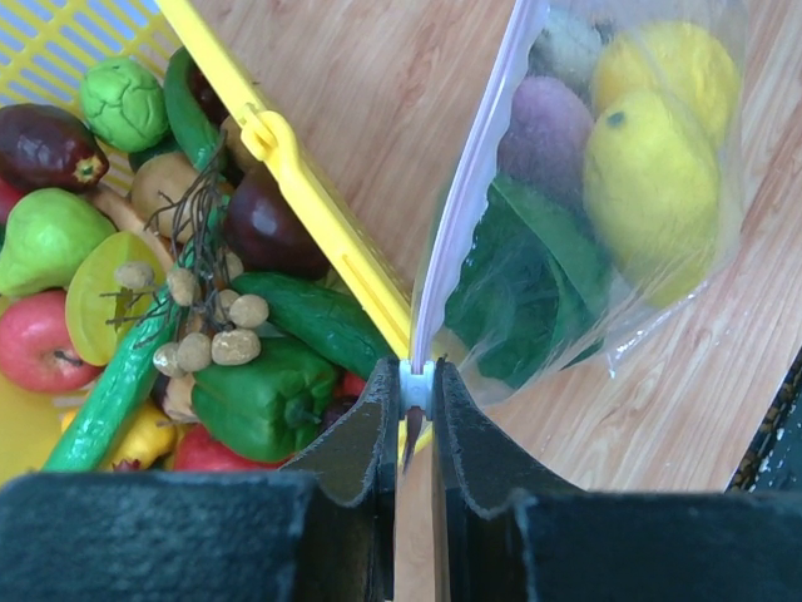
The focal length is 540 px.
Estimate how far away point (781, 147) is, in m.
0.39
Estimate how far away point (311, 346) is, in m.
0.34
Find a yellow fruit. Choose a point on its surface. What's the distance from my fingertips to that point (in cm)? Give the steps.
Where the fingertips would meet: at (419, 369), depth ≈ 14.9 cm
Yellow fruit: at (652, 172), depth ≈ 21.9 cm
Ahead = object depth - fingertip depth = 21.9 - 14.9 = 7.0 cm
Right of the fingertips ≈ 9.4 cm
Down from the fingertips ≈ -7.2 cm
Straight-line distance = sqrt(ahead^2 + right^2 + down^2) = sqrt(7.0^2 + 9.4^2 + (-7.2)^2) = 13.8 cm
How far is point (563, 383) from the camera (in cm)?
40.9
